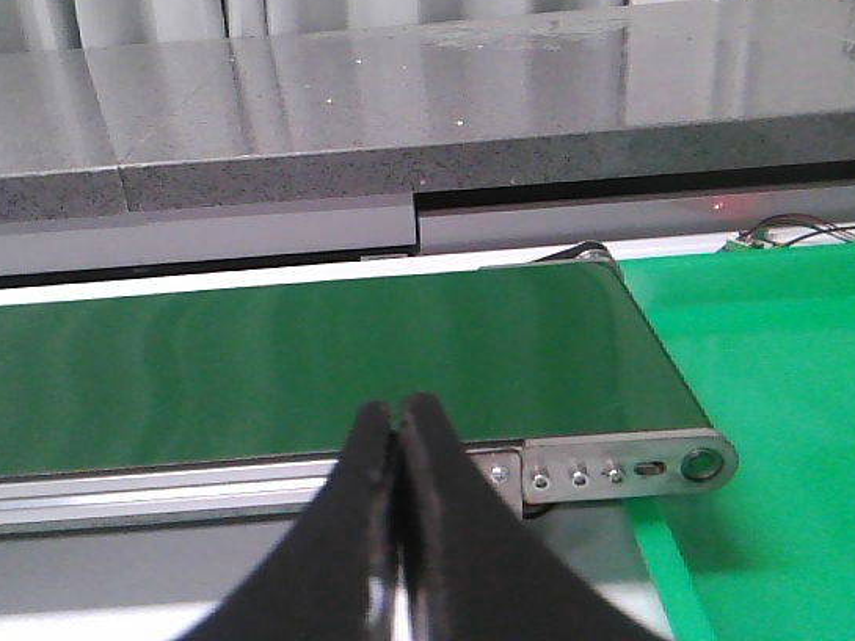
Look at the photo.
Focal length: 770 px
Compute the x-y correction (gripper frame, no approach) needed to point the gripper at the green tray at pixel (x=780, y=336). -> 22.9 cm right, 14.4 cm down
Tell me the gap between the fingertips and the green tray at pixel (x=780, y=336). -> 42.2 cm
